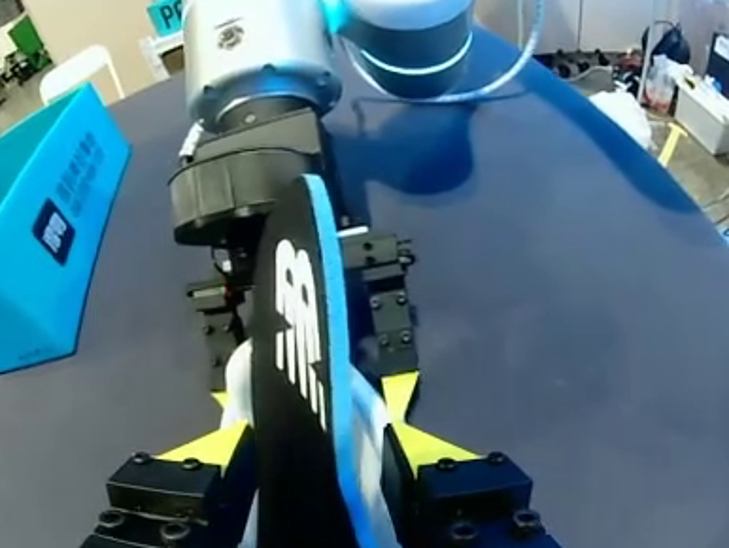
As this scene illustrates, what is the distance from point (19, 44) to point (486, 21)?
25.526 ft

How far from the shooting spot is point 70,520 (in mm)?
204

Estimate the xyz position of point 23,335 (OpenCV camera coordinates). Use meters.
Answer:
(-0.308, 0.058, 0.263)

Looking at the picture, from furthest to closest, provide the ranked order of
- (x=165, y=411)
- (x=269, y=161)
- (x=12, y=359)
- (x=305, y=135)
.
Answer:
(x=12, y=359) > (x=165, y=411) > (x=305, y=135) > (x=269, y=161)

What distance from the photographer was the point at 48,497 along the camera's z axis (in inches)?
8.44

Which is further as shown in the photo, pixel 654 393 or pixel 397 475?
pixel 654 393

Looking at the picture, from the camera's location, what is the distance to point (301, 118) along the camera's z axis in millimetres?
187

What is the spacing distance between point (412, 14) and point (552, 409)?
264mm

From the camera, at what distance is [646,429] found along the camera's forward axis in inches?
8.01

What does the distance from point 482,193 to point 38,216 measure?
42.6 cm

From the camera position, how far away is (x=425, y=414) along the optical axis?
0.241 meters

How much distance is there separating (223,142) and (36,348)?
0.292 metres

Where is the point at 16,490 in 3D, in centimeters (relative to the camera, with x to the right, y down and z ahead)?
(-30.7, 20.1, 21.5)

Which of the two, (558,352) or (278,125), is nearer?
(278,125)

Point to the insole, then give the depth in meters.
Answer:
(297, 433), 0.096 meters

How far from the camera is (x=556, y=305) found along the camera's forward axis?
0.273 metres

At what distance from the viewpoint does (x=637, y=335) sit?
24.5cm

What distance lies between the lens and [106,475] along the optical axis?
0.230m
